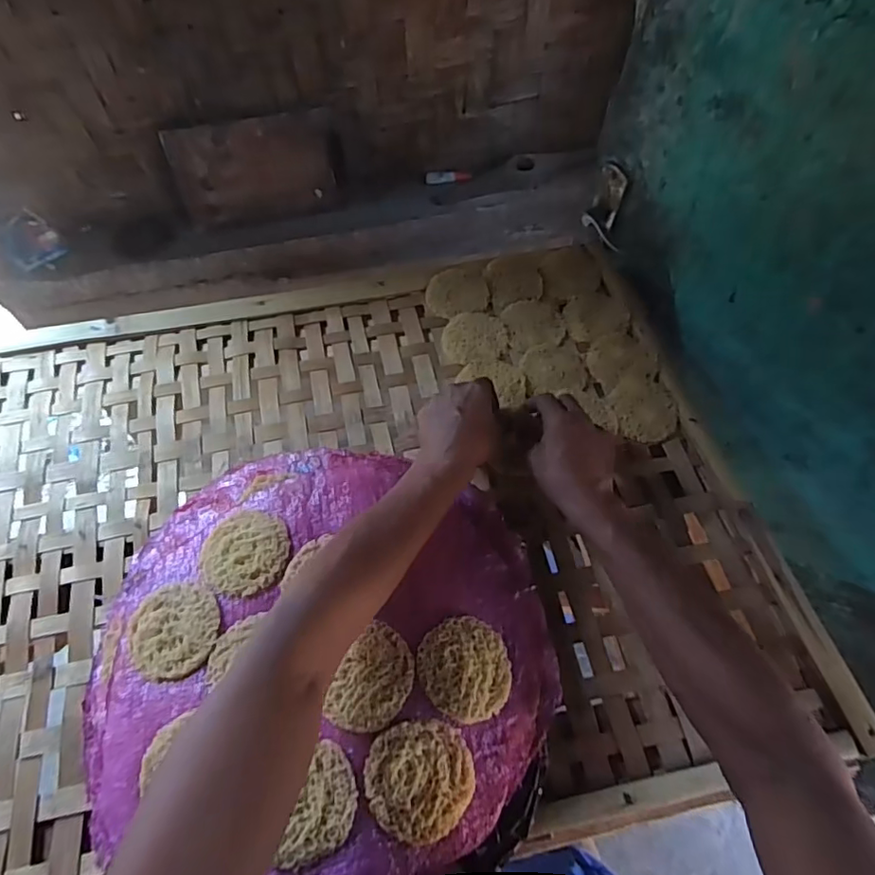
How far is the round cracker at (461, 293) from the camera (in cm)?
72.5
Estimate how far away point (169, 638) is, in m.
0.473
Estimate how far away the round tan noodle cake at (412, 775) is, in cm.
41.9
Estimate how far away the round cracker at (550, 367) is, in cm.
66.5
